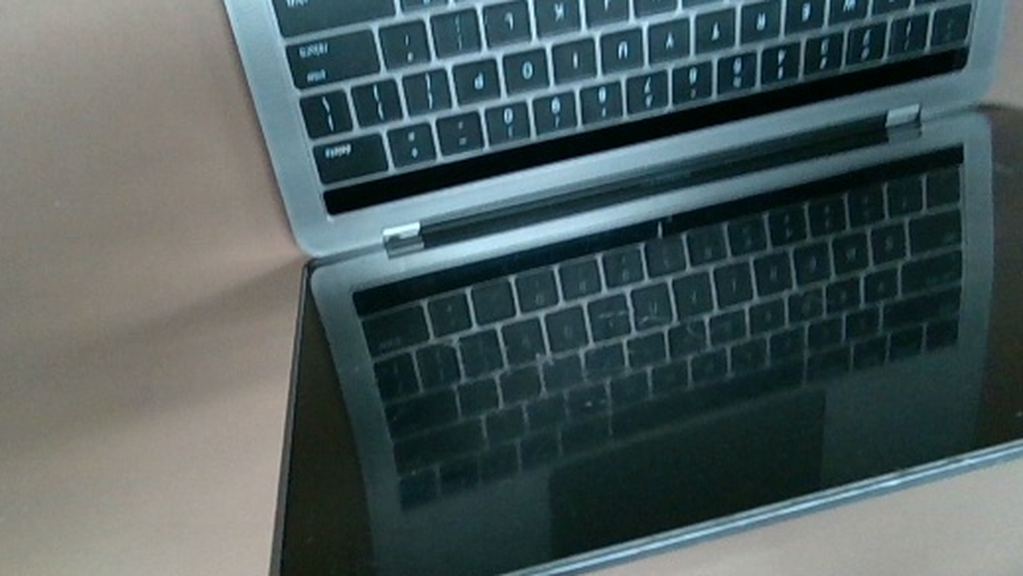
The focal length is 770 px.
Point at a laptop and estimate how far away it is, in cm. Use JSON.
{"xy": [615, 85], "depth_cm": 29.7}
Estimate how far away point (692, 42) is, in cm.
29.5
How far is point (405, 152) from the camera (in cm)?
29.3
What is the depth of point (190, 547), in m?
0.370
